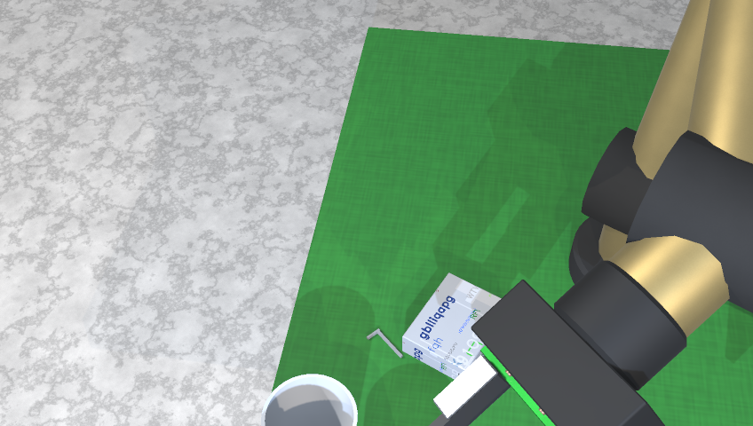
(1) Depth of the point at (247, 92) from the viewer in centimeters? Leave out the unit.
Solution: 208.1
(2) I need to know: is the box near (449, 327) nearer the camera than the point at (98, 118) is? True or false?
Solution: true
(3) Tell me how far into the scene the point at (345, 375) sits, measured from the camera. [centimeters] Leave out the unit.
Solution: 74.9
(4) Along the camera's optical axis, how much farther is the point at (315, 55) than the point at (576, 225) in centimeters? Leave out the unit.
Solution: 131.5
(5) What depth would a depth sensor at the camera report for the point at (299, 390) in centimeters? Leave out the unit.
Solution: 66.7
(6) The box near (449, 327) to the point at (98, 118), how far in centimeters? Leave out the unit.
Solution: 153.2
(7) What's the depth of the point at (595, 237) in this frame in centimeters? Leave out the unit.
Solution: 80.0
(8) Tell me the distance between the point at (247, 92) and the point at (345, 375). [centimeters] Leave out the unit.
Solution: 144.0
